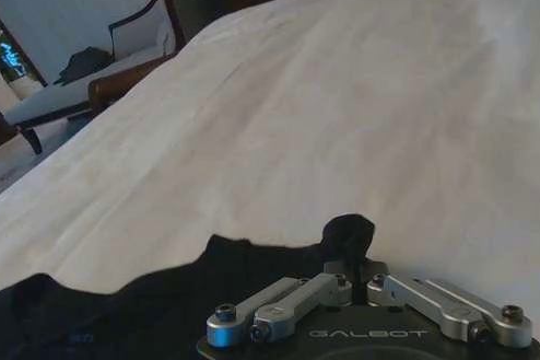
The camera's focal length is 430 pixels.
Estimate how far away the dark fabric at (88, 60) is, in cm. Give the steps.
True size ≈ 39.9 cm
Edges: (60, 73), (108, 52)
Apparent size = √((108 - 60)² + (73 - 52)²) = 52 px
Depth = focal length × true size / apparent size = 430 × 39.9 / 52 = 329.9 cm
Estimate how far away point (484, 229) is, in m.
0.25
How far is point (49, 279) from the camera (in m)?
0.33
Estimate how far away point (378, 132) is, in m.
0.38
